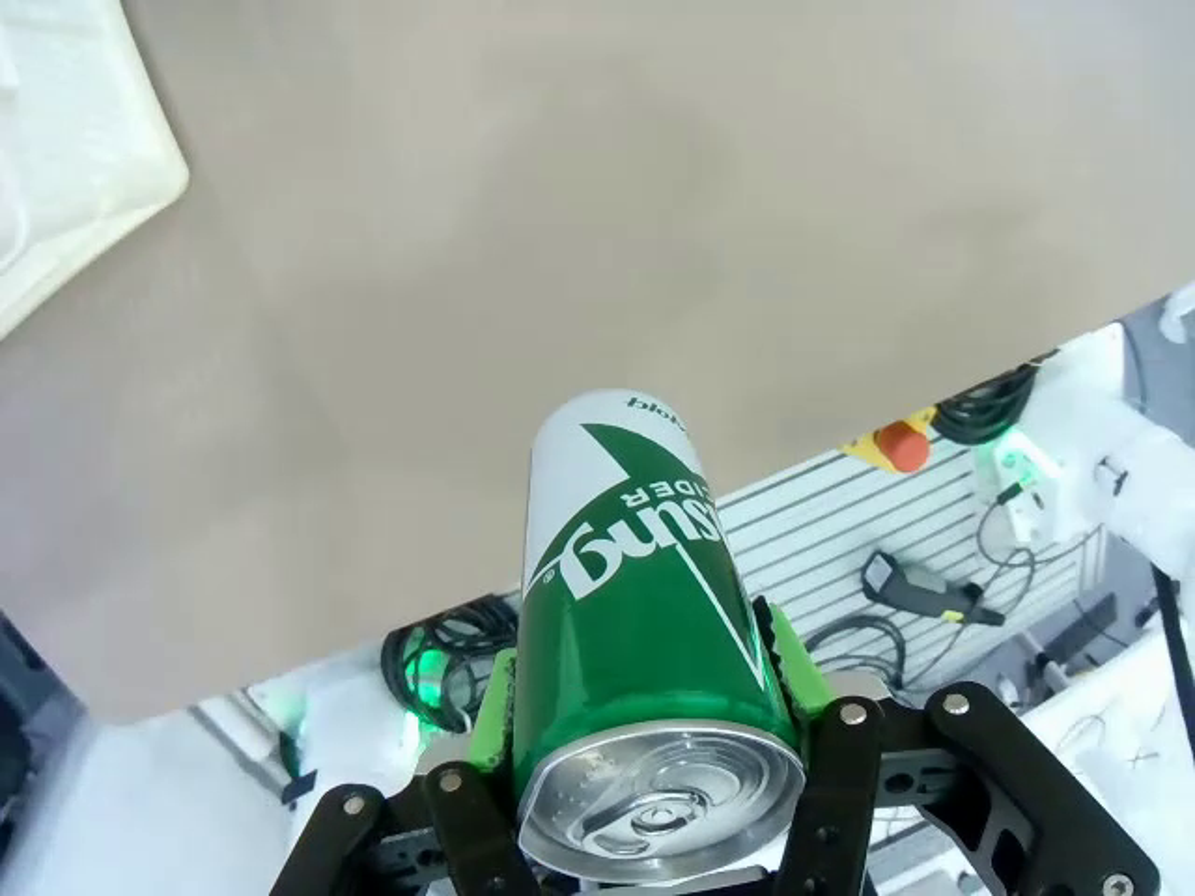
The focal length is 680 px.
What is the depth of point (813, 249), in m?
0.40
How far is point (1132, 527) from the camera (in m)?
0.48
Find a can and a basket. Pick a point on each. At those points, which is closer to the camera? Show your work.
Can: pixel (645, 637), depth: about 10.9 cm
Basket: pixel (75, 168), depth: about 29.4 cm
Depths: 10.9 < 29.4
Closer: can
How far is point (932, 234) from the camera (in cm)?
40.0
